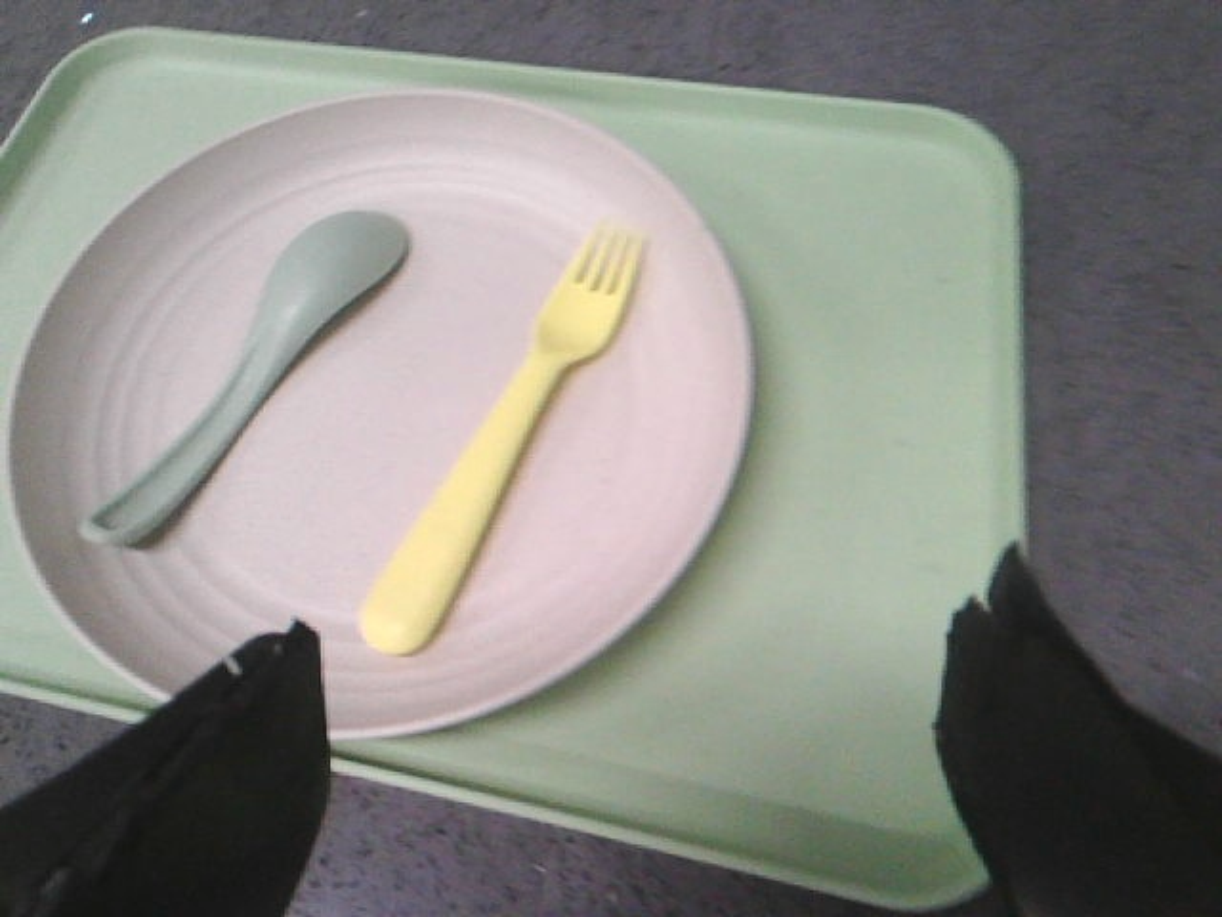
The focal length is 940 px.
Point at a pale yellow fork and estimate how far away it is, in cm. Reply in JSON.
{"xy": [413, 593], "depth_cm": 26.9}
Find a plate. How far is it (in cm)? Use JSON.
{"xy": [499, 182], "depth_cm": 34.3}
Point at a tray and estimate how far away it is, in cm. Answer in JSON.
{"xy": [749, 734], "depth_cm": 25.8}
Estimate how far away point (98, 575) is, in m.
0.271
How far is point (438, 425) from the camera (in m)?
0.304
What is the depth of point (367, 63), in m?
0.381
